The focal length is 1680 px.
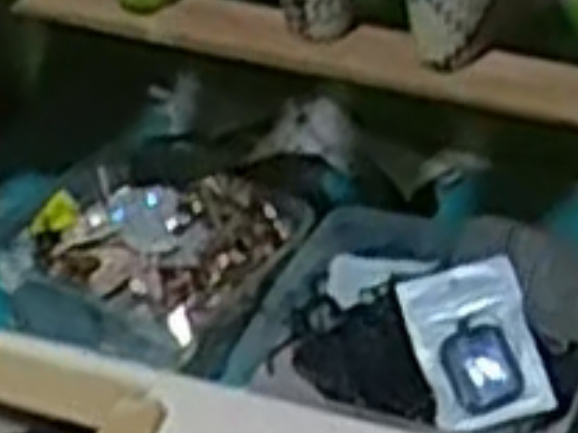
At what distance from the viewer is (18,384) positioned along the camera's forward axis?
0.691m

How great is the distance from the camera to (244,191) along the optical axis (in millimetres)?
1091

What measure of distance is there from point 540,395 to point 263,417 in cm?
18.8

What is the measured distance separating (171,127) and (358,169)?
0.139 metres

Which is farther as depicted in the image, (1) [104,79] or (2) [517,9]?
(1) [104,79]

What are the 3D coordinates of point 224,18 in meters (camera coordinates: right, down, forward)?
(-0.034, -0.105, 0.889)

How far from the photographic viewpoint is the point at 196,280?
1.009 m

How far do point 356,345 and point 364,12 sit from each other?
0.659ft

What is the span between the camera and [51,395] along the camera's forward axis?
686 mm

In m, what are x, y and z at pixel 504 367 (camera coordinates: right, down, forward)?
(0.121, 0.085, 0.941)

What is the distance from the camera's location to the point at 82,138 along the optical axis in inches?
53.32

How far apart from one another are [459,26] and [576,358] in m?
0.223

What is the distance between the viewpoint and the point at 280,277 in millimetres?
1047

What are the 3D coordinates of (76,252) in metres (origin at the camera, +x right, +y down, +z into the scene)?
(-0.123, 0.021, 0.999)

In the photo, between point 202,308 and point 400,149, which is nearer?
point 202,308

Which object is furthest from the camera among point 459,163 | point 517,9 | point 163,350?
point 459,163

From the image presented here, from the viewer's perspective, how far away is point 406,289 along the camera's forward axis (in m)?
0.972

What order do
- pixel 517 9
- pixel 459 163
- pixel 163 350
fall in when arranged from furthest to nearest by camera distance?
pixel 459 163 → pixel 163 350 → pixel 517 9

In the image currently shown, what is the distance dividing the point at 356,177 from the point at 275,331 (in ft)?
0.832

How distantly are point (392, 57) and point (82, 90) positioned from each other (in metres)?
0.507

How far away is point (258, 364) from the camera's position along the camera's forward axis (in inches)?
38.41

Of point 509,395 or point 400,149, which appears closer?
point 509,395

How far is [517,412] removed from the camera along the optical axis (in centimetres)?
93.5
